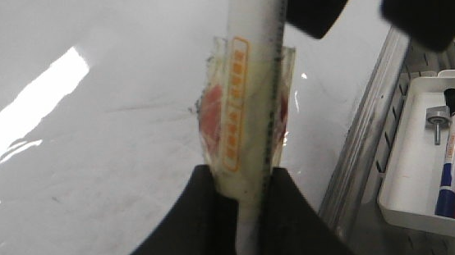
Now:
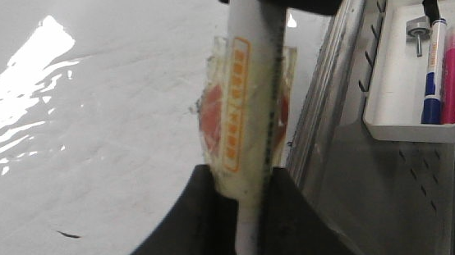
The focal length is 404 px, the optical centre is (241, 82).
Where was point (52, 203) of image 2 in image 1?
[85, 251]
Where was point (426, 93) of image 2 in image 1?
[442, 184]
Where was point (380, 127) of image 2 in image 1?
[393, 211]
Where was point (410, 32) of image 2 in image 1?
[429, 119]
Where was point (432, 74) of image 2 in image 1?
[449, 165]
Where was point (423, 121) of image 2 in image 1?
[437, 212]
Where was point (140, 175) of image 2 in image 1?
hidden
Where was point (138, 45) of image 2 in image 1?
[181, 104]
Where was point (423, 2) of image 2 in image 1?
[444, 91]
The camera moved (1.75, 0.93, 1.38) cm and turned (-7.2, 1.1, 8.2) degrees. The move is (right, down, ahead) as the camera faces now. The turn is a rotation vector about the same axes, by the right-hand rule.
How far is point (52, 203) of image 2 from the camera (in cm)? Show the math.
In image 1: (85, 251)
Lens distortion: small
With the camera's turn undone = (85, 251) rotated by (7.2, -1.1, -8.2) degrees = (105, 215)
Disparity in x = 105 - 52 = 53 px
Pixels from centre = 105 - 241 = -136 px
Depth = (focal length · move right - pixels from centre · move ahead) / disparity = (404 · 1.75 - (-136) · 1.38) / 53 = (707 - (-187.68)) / 53 = 894.68 / 53 = 16.9 cm
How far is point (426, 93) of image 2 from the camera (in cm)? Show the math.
In image 1: (442, 184)
Lens distortion: small
With the camera's turn undone = (442, 184) rotated by (7.2, -1.1, -8.2) degrees = (437, 103)
Disparity in x = 437 - 426 = 11 px
Pixels from centre = 437 - 241 = 196 px
Depth = (focal length · move right - pixels from centre · move ahead) / disparity = (404 · 1.75 - 196 · 1.38) / 11 = (707 - 270.48) / 11 = 436.52 / 11 = 39.7 cm
